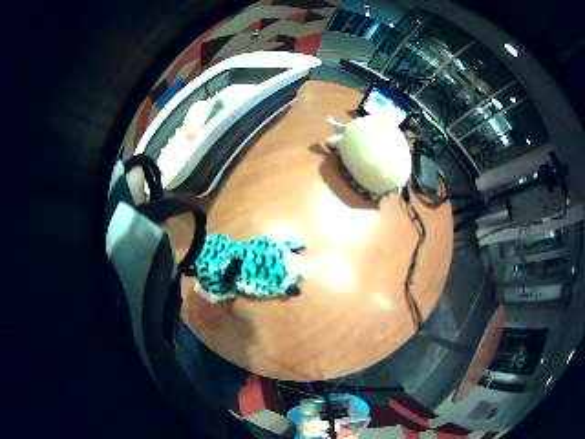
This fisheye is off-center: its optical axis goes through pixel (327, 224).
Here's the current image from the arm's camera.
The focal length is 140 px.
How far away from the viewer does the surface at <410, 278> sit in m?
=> 0.229 metres.
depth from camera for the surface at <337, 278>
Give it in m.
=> 0.205 metres.
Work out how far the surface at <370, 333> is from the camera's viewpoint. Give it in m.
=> 0.193 metres.
